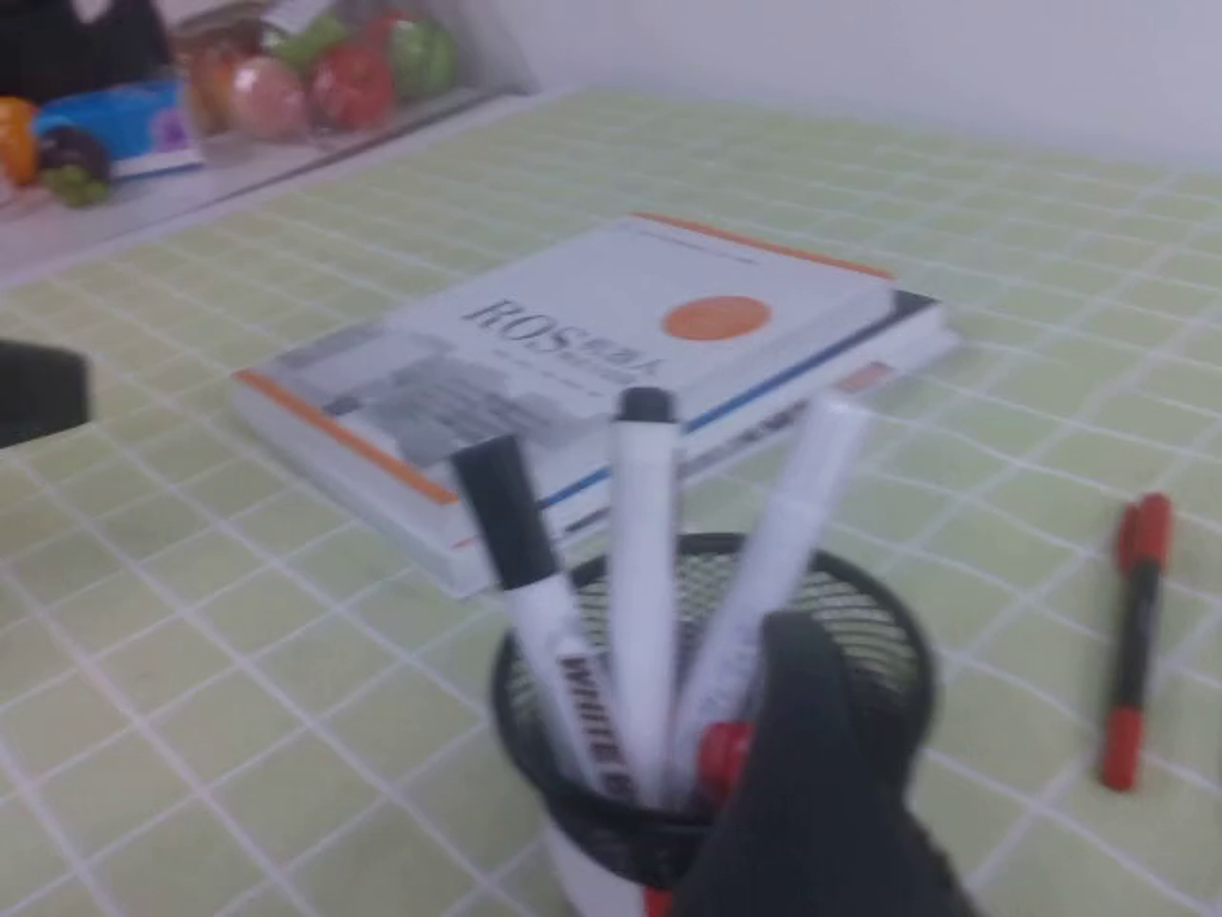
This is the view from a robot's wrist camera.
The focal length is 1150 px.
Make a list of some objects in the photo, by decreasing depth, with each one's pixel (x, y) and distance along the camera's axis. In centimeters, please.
1. red apple: [352, 86], 110.6 cm
2. blue plastic package: [146, 128], 105.6 cm
3. purple eggplant: [75, 165], 100.7 cm
4. white book: [541, 348], 53.2 cm
5. red and black pen: [1144, 535], 40.4 cm
6. white marker: [642, 619], 25.7 cm
7. white marker: [774, 560], 25.2 cm
8. black mesh pen holder: [886, 656], 24.2 cm
9. white marker: [581, 728], 24.1 cm

